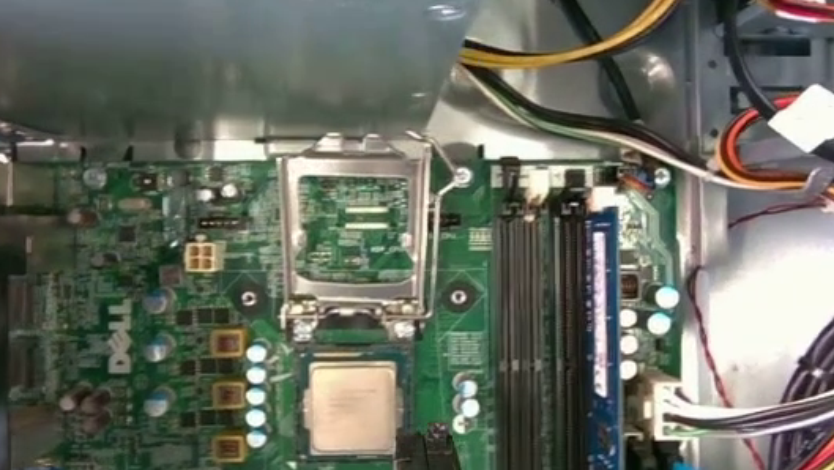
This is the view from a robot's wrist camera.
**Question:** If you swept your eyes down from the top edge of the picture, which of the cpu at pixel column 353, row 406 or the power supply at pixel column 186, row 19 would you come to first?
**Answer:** The power supply.

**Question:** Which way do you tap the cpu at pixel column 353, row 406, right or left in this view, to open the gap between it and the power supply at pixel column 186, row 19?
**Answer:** Right.

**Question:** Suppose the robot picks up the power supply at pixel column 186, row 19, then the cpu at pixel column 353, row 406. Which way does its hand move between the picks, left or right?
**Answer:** Right.

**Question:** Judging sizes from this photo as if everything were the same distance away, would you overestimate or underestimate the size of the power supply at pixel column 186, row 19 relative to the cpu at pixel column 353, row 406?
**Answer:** Overestimate.

